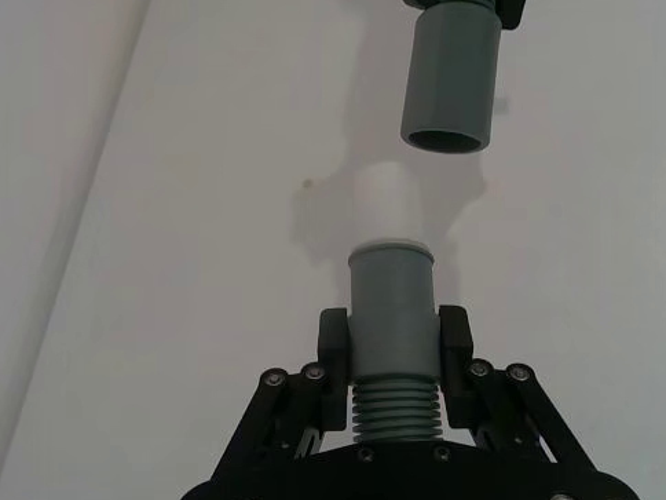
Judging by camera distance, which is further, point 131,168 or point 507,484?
point 131,168

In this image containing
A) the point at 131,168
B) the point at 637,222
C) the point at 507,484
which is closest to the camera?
the point at 507,484

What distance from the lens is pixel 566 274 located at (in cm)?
22.8

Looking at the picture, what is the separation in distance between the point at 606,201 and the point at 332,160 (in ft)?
0.442

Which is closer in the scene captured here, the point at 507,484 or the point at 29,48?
the point at 507,484

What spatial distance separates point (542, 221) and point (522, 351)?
6.3 centimetres

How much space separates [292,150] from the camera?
0.292m

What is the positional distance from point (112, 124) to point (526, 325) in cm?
26.0

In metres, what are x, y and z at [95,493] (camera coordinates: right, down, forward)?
(-0.100, 0.103, 0.233)

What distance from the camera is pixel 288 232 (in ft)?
0.885

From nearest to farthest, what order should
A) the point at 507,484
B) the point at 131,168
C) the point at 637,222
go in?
1. the point at 507,484
2. the point at 637,222
3. the point at 131,168

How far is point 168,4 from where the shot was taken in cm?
37.0

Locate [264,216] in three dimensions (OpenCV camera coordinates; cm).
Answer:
(-3.4, -1.6, 27.7)

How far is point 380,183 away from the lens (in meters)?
0.267

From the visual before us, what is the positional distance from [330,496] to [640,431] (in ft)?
0.493

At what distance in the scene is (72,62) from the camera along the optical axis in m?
0.329

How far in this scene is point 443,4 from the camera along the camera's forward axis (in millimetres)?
146

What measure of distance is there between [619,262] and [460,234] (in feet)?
0.230

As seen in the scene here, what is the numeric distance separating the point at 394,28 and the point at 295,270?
0.160 metres

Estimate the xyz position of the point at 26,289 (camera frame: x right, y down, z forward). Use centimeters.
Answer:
(-15.3, 2.0, 28.2)

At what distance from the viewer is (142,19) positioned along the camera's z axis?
37.5 cm

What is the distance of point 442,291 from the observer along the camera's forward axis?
0.780 ft
